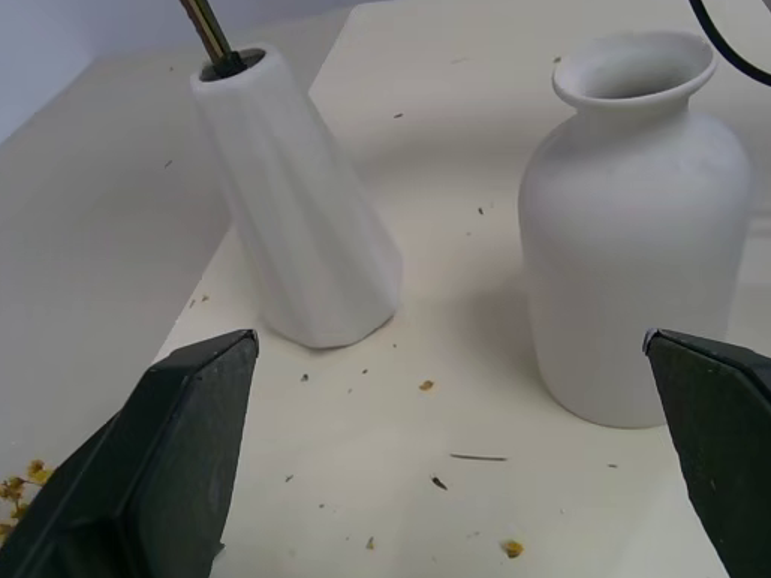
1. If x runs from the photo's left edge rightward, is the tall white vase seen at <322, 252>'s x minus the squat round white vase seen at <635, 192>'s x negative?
Yes.
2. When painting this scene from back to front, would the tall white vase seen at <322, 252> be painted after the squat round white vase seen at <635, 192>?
No.
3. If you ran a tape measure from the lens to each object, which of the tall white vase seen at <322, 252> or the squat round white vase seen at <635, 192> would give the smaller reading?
The squat round white vase.
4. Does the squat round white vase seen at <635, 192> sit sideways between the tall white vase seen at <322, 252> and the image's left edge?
No.
